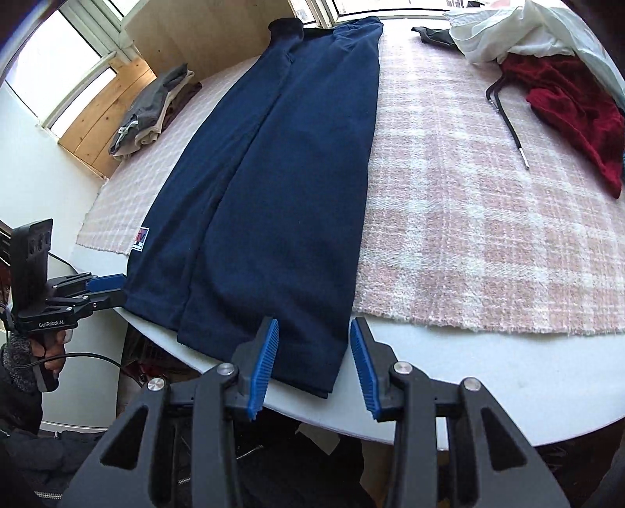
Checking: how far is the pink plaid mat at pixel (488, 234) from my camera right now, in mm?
123 mm
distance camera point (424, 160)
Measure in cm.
15.9 cm
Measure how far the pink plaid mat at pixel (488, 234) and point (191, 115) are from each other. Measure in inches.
20.3 in
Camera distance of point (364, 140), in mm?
177 mm
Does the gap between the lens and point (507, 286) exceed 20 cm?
no
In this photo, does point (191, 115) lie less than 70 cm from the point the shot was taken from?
yes
